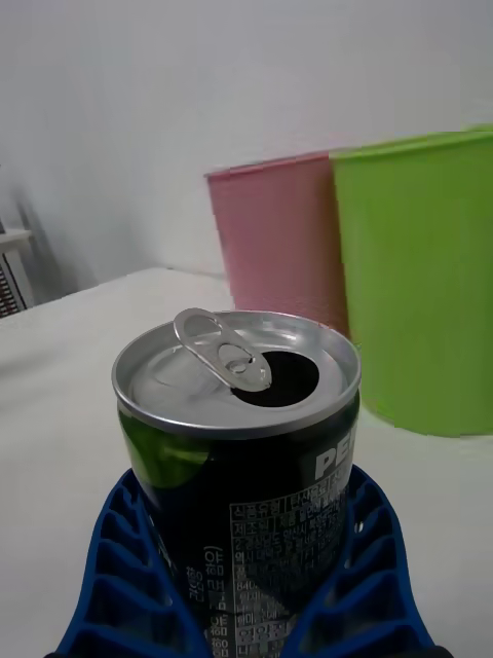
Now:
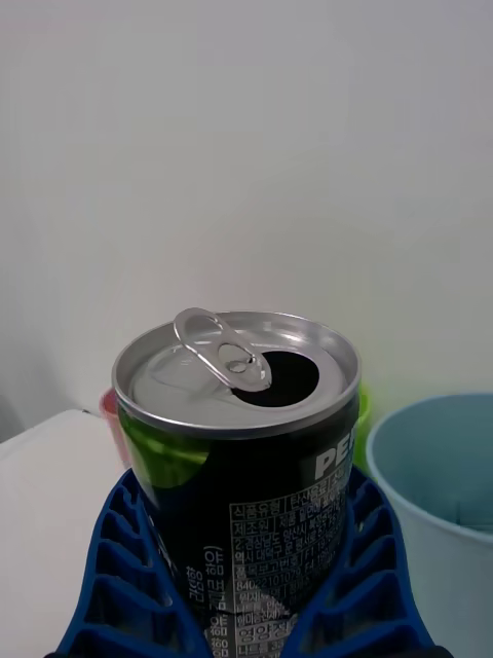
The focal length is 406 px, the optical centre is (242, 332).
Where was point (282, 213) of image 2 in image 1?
out of view
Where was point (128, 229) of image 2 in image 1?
[236, 19]
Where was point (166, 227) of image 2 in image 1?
[284, 0]
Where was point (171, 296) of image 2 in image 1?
[280, 99]
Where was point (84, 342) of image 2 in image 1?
[176, 186]
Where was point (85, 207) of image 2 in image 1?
[186, 5]
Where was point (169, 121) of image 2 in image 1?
out of view
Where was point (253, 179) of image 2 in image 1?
out of view
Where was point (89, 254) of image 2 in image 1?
[188, 70]
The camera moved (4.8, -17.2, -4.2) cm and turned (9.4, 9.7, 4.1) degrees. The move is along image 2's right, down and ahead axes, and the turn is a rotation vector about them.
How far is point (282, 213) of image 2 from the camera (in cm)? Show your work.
In image 1: out of view, so can't triangulate
Estimated depth ~ 48.4 cm
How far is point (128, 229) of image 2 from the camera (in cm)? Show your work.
In image 1: (236, 19)
Lens distortion: too large to triangulate
Estimated depth ~ 65.8 cm
